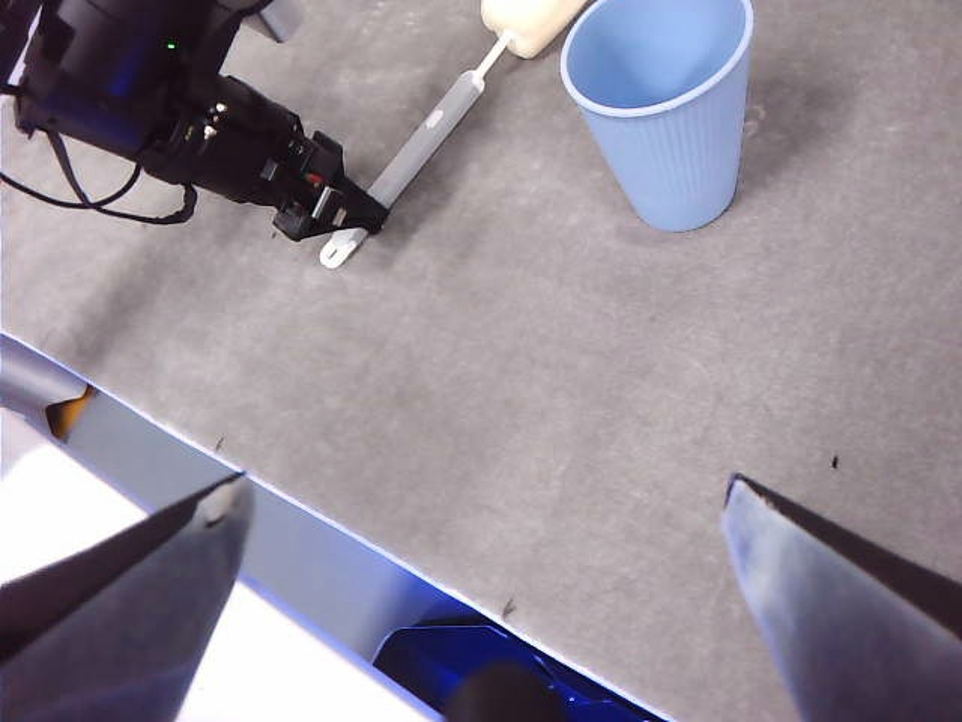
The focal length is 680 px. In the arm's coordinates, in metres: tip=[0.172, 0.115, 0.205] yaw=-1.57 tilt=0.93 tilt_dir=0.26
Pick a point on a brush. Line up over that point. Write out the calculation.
Brush: pixel (429, 136)
Where the gripper would land: (634, 631)
Gap right in the image ≈ -0.103 m
Gap up in the image ≈ 0.309 m
Image right, in the arm's axes = (cos(yaw), sin(yaw)) = (cos(-1.57), sin(-1.57)) = (0.001, -1.000)
Image up, in the arm's axes = (-sin(yaw), cos(yaw)) = (1.000, 0.001)
Move = gap right × image right + gap up × image up = -0.103 × (0.001, -1.000) + 0.309 × (1.000, 0.001) = (0.309, 0.103) m
Goal = tip + move = (0.172, 0.115) + (0.309, 0.103) = (0.481, 0.218) m
Length of the move = √(0.309² + 0.103²) = 0.326 m
Lined up already (within 0.02 m)? 0.326 ≥ 0.02, so no
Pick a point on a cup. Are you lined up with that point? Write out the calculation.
Cup: pixel (662, 106)
Where the gripper would land: (634, 631)
Gap right in the image ≈ 0.045 m
Gap up in the image ≈ 0.184 m
Image right, in the arm's axes = (cos(yaw), sin(yaw)) = (cos(-1.57), sin(-1.57)) = (0.001, -1.000)
Image up, in the arm's axes = (-sin(yaw), cos(yaw)) = (1.000, 0.001)
Move = gap right × image right + gap up × image up = 0.045 × (0.001, -1.000) + 0.184 × (1.000, 0.001) = (0.184, -0.045) m
Goal = tip + move = (0.172, 0.115) + (0.184, -0.045) = (0.356, 0.070) m
Length of the move = √(0.184² + (-0.045)²) = 0.189 m
Lined up (within 0.02 m)? 0.189 ≥ 0.02, so no
